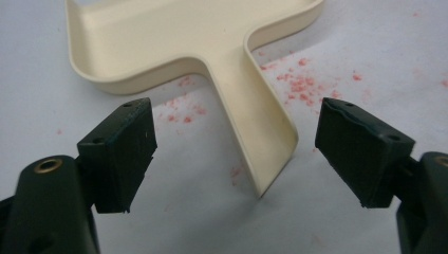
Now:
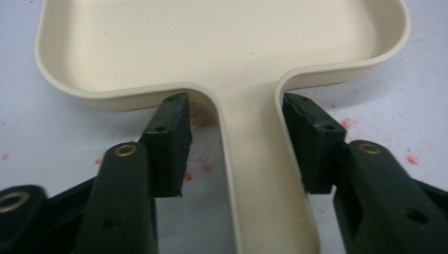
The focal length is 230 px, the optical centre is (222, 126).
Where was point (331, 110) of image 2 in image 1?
[289, 55]
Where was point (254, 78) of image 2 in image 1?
[227, 45]
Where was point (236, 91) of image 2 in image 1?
[215, 56]
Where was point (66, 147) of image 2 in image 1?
[98, 117]
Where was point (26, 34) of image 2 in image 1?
[58, 50]
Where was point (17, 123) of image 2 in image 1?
[62, 108]
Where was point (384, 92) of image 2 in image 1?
[329, 35]
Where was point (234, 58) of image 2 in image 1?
[210, 35]
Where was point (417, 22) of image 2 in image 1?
out of view
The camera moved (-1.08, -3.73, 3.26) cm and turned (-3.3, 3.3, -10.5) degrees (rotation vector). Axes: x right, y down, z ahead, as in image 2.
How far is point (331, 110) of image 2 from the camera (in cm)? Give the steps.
Same point in image 1: (289, 55)
Lens distortion: small
Corrected for the turn = (289, 55) rotated by (3.3, -3.3, 10.5) degrees = (289, 54)
Parallax in y = 54 - 110 = -56 px
Pixels from centre = 54 - 126 = -72 px
Depth = (focal length × move down - pixels from centre × move ahead) / parallax = (230 × (-3.73) - (-72) × 3.26) / (-56) = (-857.9 - (-234.72)) / (-56) = -623.18 / (-56) = 11.1 cm
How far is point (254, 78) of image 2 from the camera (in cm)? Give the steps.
Same point in image 1: (227, 45)
Lens distortion: small
Corrected for the turn = (227, 45) rotated by (3.3, -3.3, 10.5) degrees = (230, 31)
Parallax in y = 31 - 78 = -47 px
Pixels from centre = 31 - 126 = -95 px
Depth = (focal length × move down - pixels from centre × move ahead) / parallax = (230 × (-3.73) - (-95) × 3.26) / (-47) = (-857.9 - (-309.7)) / (-47) = -548.2 / (-47) = 11.7 cm
